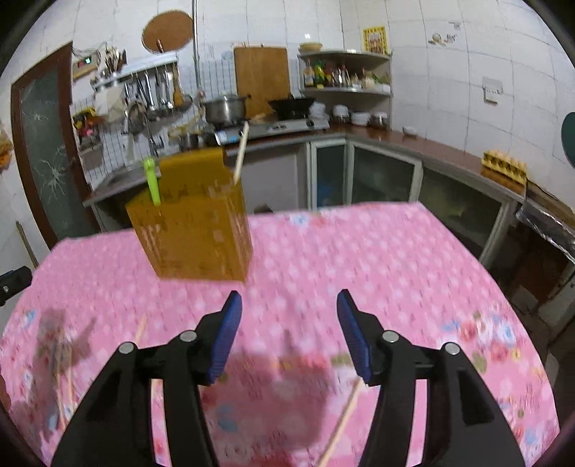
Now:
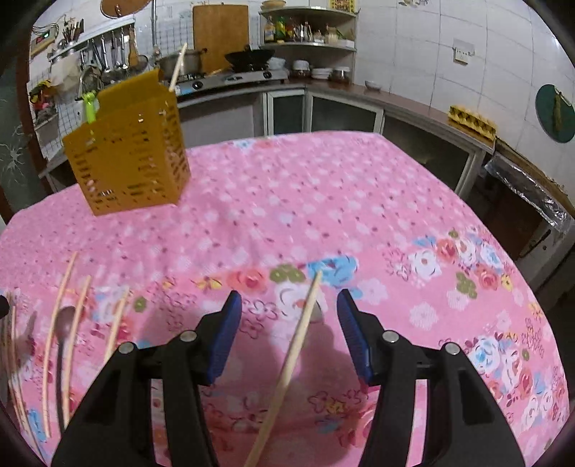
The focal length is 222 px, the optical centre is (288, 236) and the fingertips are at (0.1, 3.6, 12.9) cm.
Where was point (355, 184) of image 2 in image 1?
[399, 270]
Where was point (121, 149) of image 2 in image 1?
[192, 233]
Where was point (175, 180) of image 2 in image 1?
[243, 262]
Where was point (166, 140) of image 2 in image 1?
[237, 230]
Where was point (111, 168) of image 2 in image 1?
[179, 246]
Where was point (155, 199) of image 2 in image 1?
[222, 276]
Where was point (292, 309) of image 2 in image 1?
[346, 387]
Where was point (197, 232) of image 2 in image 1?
[269, 319]
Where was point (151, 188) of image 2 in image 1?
[220, 268]
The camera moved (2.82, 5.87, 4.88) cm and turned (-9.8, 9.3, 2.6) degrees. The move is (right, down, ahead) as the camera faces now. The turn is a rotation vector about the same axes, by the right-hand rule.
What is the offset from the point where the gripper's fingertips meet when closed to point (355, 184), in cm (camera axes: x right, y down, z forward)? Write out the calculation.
Same point in image 1: (399, 270)
Lens distortion: too large to triangulate
Estimated depth ~ 26.8 cm
Right of the camera ~ 8.6 cm
Down from the camera ~ -6.6 cm
Offset = (right, down, depth) - fingertips = (8.6, -6.6, 26.8) - (0.1, 3.6, 12.9) = (8.5, -10.2, 13.9) cm
Would closing now pinch that exact spot? no
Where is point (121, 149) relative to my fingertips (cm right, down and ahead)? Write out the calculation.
Same point in image 1: (192, 233)
Lens distortion: too large to triangulate
Estimated depth ~ 18.0 cm
Right of the camera ~ -18.4 cm
Down from the camera ~ -9.6 cm
Offset = (right, down, depth) - fingertips = (-18.4, -9.6, 18.0) - (0.1, 3.6, 12.9) = (-18.5, -13.2, 5.1) cm
Would closing now pinch that exact spot? no
